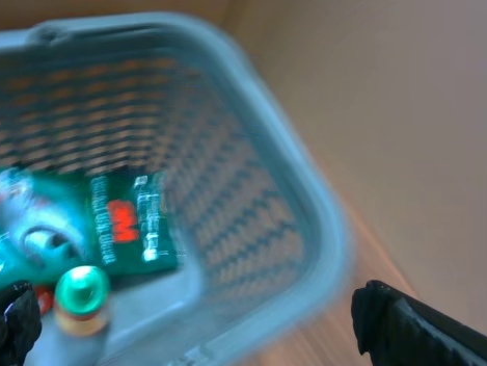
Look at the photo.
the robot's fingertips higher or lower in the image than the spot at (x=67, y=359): Higher
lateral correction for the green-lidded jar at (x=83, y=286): Left
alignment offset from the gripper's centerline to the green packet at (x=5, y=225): 19.9cm left and 11.9cm down
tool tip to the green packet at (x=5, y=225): 31.5cm
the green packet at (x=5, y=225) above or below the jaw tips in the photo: Above
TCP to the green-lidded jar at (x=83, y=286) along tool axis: 17.6cm
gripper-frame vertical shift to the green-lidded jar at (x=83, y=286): 16.5cm down
